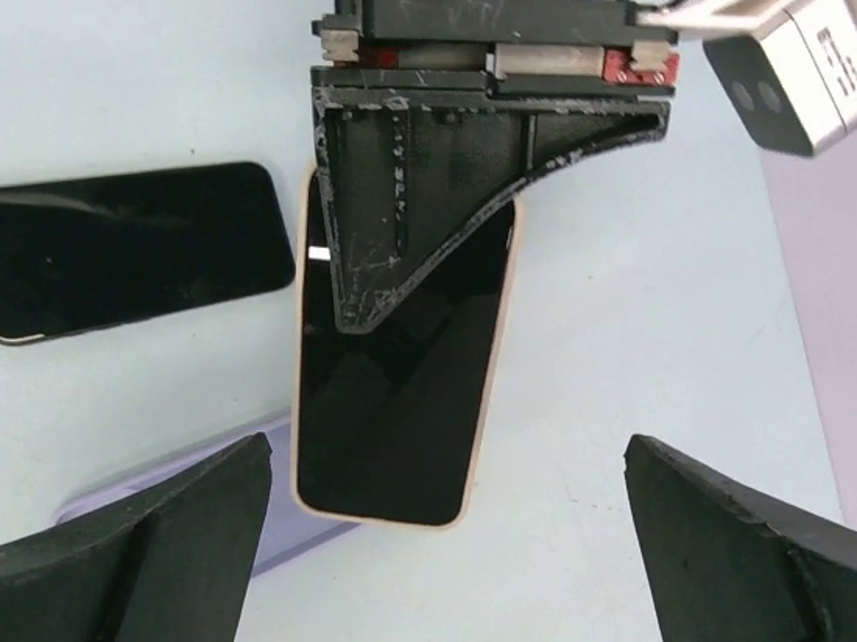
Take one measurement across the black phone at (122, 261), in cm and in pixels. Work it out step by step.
Physical span: about 7.1 cm
Edges: (109, 177), (133, 322)
Span in pixels = sqrt((133 - 109)^2 + (322 - 177)^2) = 147 px
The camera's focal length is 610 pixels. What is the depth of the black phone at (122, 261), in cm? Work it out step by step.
Distance = focal length * physical span / span in pixels = 610 * 7.1 / 147 = 29.5 cm
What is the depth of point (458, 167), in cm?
18.4
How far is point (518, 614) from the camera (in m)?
0.41
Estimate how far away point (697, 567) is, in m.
0.11
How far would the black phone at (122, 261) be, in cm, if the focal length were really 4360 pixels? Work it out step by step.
Distance = focal length * physical span / span in pixels = 4360 * 7.1 / 147 = 210.6 cm
